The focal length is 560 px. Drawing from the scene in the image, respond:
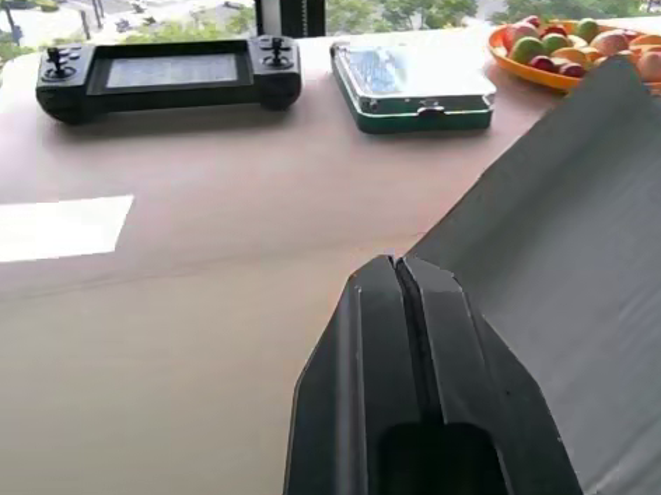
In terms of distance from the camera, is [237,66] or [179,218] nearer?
[179,218]

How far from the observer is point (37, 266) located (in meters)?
0.34

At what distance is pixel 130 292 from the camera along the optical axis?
315mm

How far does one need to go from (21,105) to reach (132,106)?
0.16 meters

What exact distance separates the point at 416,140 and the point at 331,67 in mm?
205

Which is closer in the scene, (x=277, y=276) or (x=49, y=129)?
(x=277, y=276)

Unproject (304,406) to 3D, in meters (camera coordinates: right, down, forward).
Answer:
(-0.003, 0.020, 0.070)

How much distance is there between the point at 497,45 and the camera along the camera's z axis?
0.62 meters

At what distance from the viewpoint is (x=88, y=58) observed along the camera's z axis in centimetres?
50.6

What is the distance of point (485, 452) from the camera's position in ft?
0.20

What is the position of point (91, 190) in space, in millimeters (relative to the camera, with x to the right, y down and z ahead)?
(-174, -42, 408)

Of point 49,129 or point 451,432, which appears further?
point 49,129

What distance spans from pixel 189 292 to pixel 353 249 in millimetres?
101

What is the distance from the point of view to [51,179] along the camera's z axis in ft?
1.39

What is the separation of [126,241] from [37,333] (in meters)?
0.08

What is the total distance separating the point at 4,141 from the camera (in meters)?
0.49

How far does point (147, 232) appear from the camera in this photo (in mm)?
361
